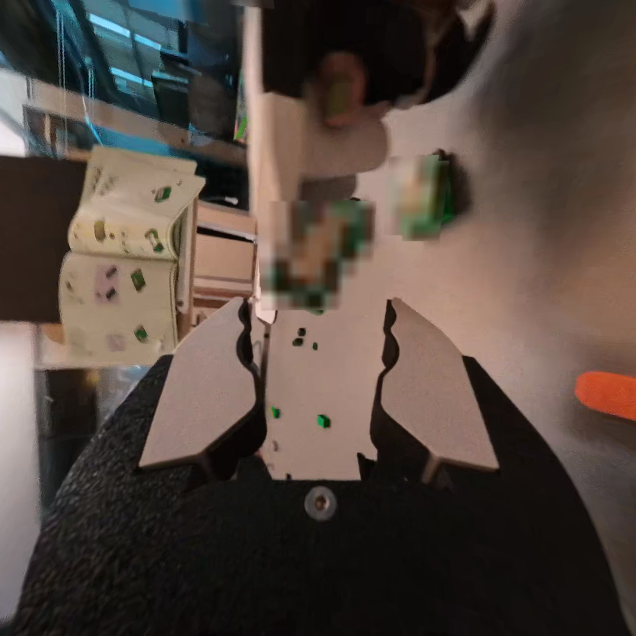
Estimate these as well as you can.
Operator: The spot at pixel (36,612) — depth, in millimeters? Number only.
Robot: 41
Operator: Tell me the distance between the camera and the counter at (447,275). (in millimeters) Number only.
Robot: 176
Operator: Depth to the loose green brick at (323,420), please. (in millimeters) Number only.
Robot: 306
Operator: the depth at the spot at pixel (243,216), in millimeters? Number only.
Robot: 3765
